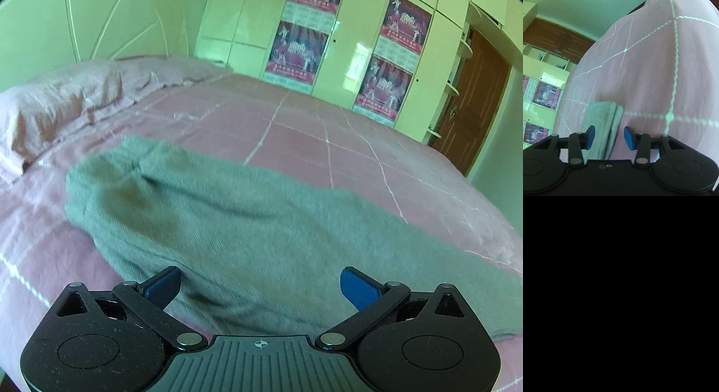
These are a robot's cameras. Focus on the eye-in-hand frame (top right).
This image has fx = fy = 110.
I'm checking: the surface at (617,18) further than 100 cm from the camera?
yep
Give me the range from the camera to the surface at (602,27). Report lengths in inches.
81.8 in
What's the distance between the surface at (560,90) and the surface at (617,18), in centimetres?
167.7 cm
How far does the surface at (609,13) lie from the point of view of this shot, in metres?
1.658 m
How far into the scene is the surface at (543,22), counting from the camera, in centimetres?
169.2 cm
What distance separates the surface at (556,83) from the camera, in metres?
1.637 m
